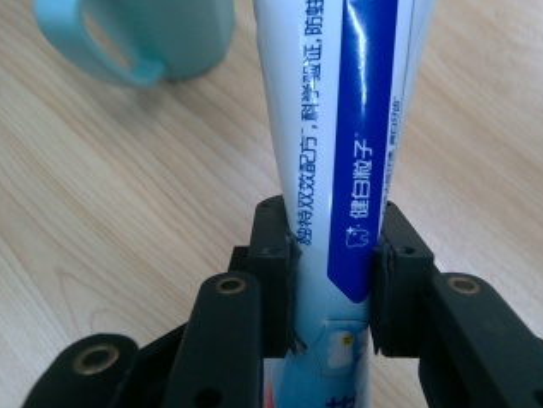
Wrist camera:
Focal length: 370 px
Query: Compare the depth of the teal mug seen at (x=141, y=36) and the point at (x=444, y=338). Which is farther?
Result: The teal mug seen at (x=141, y=36).
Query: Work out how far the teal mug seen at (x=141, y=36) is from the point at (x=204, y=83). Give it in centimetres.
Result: Approx. 5.1 cm.
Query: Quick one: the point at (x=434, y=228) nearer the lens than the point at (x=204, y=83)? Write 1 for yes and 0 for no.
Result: 1
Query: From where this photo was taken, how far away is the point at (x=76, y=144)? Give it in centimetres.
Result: Approx. 22.0 cm.
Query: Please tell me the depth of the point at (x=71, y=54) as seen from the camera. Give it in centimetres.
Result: Approx. 14.5 cm.
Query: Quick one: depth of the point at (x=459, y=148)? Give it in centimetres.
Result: Approx. 19.7 cm.
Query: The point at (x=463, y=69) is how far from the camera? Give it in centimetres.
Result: Approx. 21.1 cm.
